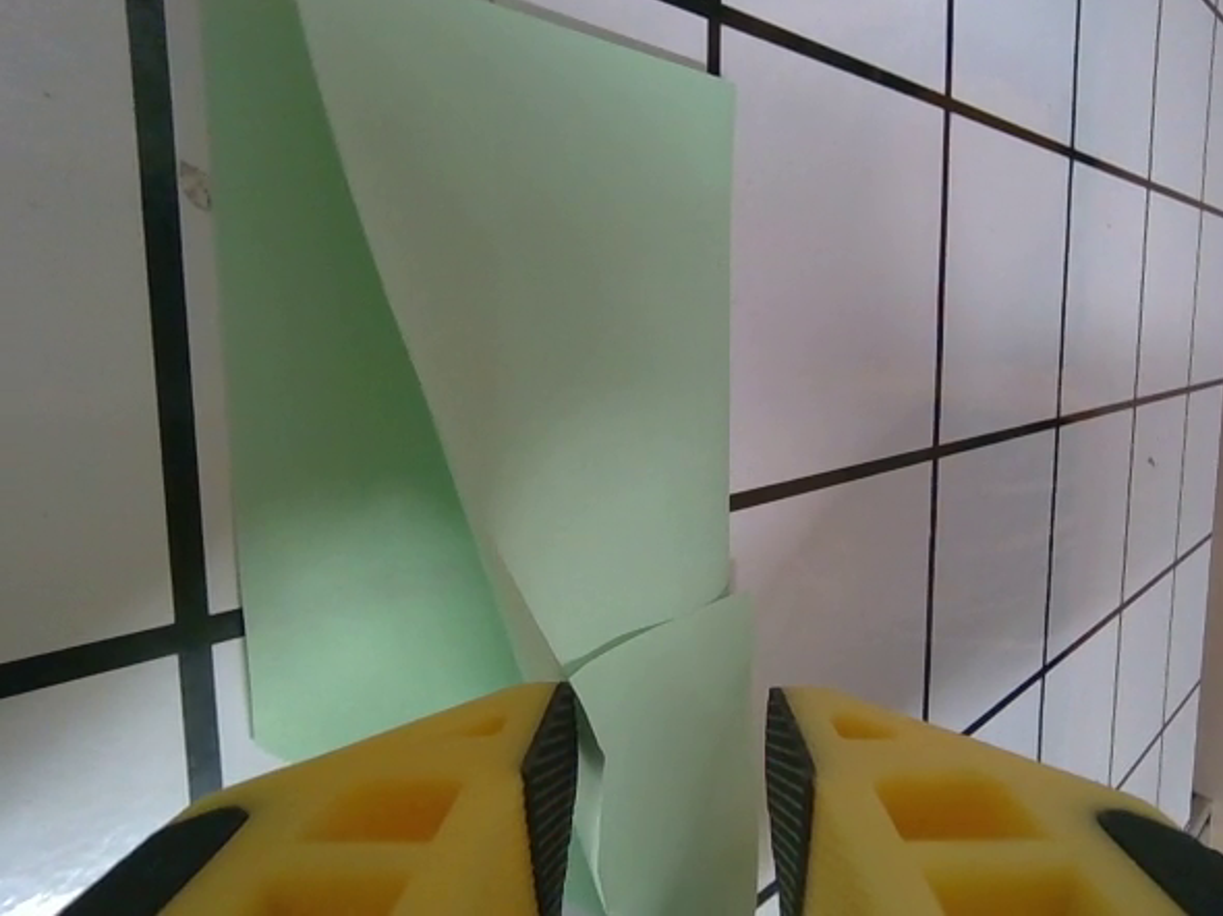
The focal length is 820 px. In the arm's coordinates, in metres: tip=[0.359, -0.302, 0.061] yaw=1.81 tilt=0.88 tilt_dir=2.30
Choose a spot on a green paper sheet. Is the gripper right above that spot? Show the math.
Green paper sheet: pixel (376, 631)
Spot straight below the gripper: (434, 622)
Gap right in the picture ≈ -0.009 m
Gap up in the picture ≈ 0.001 m
Picture right, in the arm's axes = (cos(yaw), sin(yaw)) = (cos(1.81), sin(1.81)) = (-0.237, 0.972)
Picture up, in the arm's axes = (-sin(yaw), cos(yaw)) = (-0.972, -0.237)
Move = gap right * picture right + gap up * picture up = -0.009 * (-0.237, 0.972) + 0.001 * (-0.972, -0.237) = (0.001, -0.009) m
New position = tip + move = (0.359, -0.302) + (0.001, -0.009) = (0.360, -0.311) m
Length of the move = sqrt(0.001^2 + (-0.009)^2) = 0.009 m
Lined up (within 0.02 m)? 0.009 < 0.02, so yes
